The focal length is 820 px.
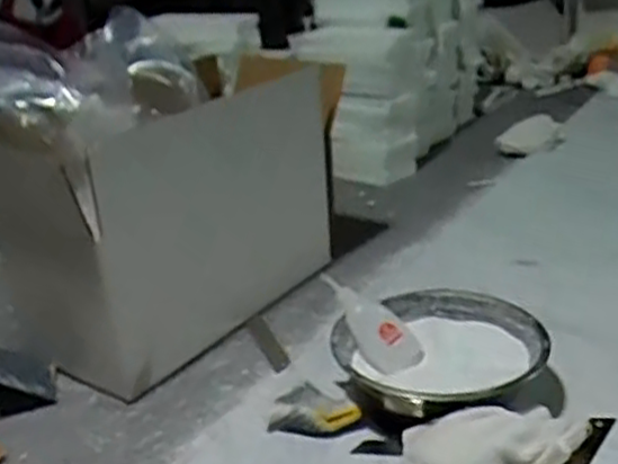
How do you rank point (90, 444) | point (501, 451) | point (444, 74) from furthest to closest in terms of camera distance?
point (444, 74)
point (90, 444)
point (501, 451)

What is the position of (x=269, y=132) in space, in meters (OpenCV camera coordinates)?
(-0.043, -0.108, 0.889)

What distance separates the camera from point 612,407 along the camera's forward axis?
2.096ft

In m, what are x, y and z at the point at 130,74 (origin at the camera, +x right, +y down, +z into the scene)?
(-0.181, -0.159, 0.833)

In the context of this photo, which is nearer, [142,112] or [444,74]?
[142,112]

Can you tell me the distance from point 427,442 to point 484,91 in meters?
1.495

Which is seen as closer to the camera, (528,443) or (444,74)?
(528,443)

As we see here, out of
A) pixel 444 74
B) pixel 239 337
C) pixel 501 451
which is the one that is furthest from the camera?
pixel 444 74

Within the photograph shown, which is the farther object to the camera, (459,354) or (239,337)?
(239,337)

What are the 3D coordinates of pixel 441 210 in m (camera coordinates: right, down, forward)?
(0.182, -0.030, 1.128)

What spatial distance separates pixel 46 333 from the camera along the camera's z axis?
2.536 feet

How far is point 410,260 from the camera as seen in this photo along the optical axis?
0.973m

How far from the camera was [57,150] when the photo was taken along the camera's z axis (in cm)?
72.8

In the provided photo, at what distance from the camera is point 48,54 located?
2.582ft

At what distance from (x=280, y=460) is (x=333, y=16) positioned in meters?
1.275

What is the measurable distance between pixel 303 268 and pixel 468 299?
0.267 m

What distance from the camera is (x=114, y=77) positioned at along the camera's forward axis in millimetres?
837

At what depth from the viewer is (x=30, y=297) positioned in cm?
76.2

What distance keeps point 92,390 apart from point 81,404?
2.0 cm

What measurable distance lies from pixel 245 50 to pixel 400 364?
66.1 cm

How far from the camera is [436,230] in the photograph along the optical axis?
1071 mm

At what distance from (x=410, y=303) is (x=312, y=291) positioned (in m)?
0.175

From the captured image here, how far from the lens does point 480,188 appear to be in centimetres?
122.5
